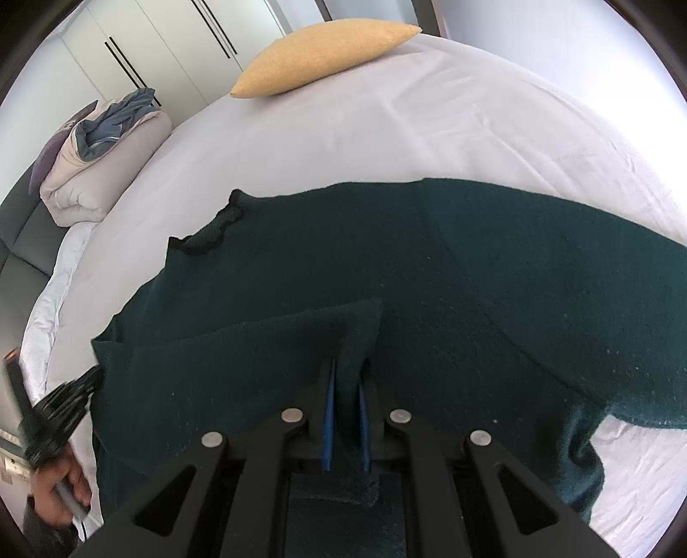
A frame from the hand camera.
Prompt: Is the spot at pixel (x=305, y=108) nearer to the camera than the spot at pixel (x=335, y=225), or the other way round?
(A) the spot at pixel (x=335, y=225)
(B) the spot at pixel (x=305, y=108)
Response: (A) the spot at pixel (x=335, y=225)

Prompt: How far is the spot at pixel (x=335, y=225) to the spot at pixel (x=446, y=199)?
(A) 2.9 inches
(B) 4.5 inches
Response: (A) 2.9 inches

Prompt: The spot at pixel (x=205, y=415) — depth?
(A) 2.7 inches
(B) 5.3 inches
(C) 1.4 inches
Response: (B) 5.3 inches

Prompt: Please estimate how far the spot at pixel (x=534, y=112) lies from the spot at pixel (x=305, y=108).
(A) 13.1 inches
(B) 22.8 inches
Response: (A) 13.1 inches

Prompt: What's the depth of the spot at pixel (x=239, y=366) in this frame?
(A) 3.8 inches
(B) 8.2 inches
(C) 5.5 inches
Response: (C) 5.5 inches

Prompt: what depth is the spot at pixel (x=244, y=395) at
(A) 5.2 inches
(B) 3.0 inches
Response: (A) 5.2 inches

Prompt: Camera distance of the spot at pixel (x=446, y=199)?
(A) 5.9 inches
(B) 11.0 inches
(C) 20.6 inches
Response: (A) 5.9 inches

